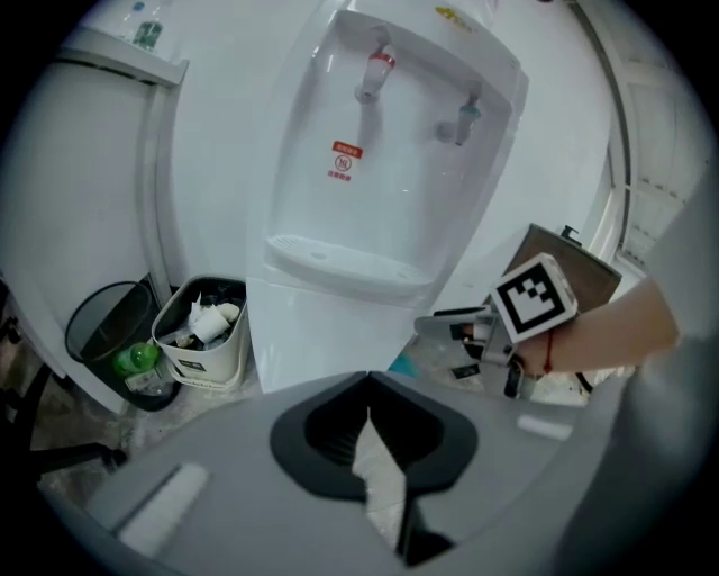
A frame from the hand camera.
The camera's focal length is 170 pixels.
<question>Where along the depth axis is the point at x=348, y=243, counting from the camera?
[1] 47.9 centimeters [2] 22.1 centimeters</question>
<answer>2</answer>
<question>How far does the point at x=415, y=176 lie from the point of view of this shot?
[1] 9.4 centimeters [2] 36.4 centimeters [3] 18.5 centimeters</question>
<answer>3</answer>
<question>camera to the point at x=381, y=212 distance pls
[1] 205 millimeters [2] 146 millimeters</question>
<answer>1</answer>
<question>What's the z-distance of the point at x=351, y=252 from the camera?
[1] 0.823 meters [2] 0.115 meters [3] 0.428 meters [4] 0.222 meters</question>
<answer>4</answer>
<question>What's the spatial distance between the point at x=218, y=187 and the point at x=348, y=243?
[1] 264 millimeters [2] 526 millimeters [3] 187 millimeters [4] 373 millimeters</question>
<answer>4</answer>
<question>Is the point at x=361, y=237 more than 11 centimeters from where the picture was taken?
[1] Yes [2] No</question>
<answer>1</answer>
